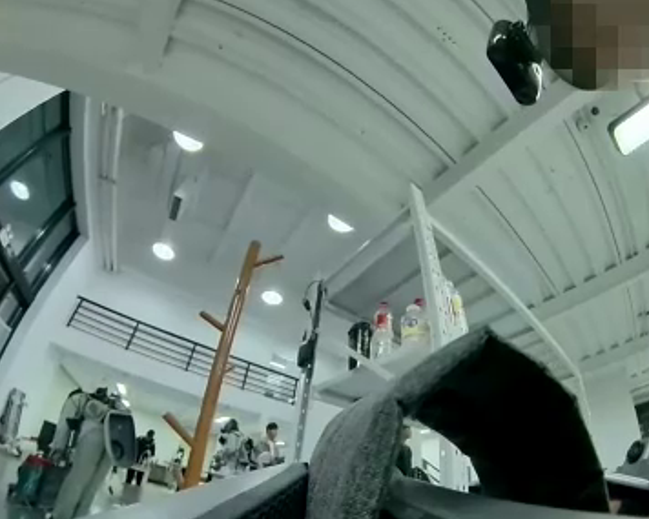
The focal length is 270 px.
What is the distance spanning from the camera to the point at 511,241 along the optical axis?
7.009ft

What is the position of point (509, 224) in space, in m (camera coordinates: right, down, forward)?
(1.461, -0.337, 2.033)

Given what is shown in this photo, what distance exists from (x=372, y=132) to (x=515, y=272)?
5.996 feet

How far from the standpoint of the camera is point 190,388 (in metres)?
5.180

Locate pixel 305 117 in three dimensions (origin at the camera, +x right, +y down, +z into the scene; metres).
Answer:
(-0.110, -0.884, 1.692)

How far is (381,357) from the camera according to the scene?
71.0cm

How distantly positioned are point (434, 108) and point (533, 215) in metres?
1.149

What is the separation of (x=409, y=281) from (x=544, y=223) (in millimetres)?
1700

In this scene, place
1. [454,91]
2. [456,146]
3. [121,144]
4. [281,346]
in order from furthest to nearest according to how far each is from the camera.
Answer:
[281,346] > [121,144] > [456,146] > [454,91]

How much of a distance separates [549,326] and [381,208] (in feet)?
8.825

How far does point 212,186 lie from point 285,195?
1.311m

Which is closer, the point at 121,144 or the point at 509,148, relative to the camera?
the point at 509,148

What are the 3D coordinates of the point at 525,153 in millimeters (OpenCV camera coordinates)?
(1315, -766, 1642)

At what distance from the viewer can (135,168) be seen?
4.420m

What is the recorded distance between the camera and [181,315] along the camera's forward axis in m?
6.002

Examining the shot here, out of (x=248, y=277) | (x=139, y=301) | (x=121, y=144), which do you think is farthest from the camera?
(x=139, y=301)

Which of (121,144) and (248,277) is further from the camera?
(121,144)

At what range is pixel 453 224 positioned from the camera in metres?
2.114

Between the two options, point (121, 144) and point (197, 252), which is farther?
point (197, 252)

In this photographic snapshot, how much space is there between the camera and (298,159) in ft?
5.378

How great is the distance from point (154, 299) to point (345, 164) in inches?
234.59

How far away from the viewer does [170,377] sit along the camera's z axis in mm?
5082

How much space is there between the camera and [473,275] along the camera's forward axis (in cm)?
104.6
